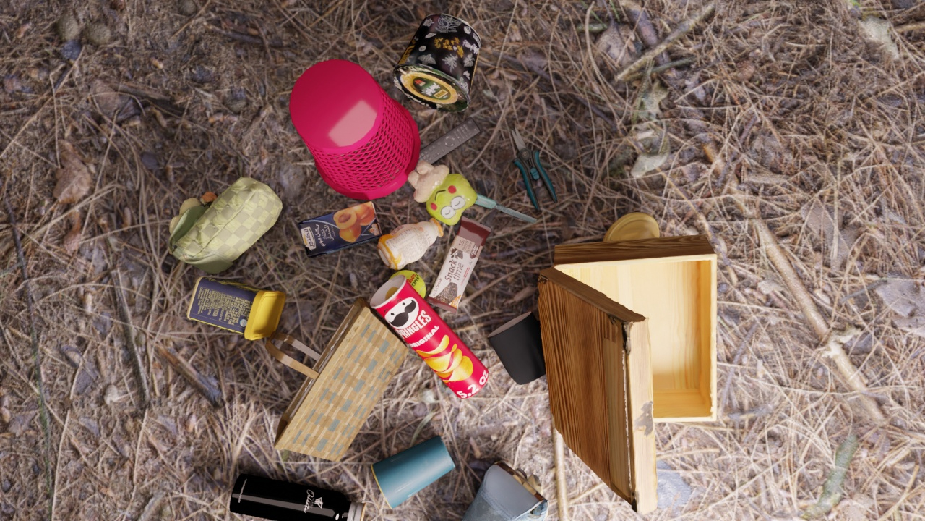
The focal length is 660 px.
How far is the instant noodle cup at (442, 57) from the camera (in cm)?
108.3
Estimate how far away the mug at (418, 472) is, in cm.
108.3
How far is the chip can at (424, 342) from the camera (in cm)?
105.5
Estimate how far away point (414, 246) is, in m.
1.067
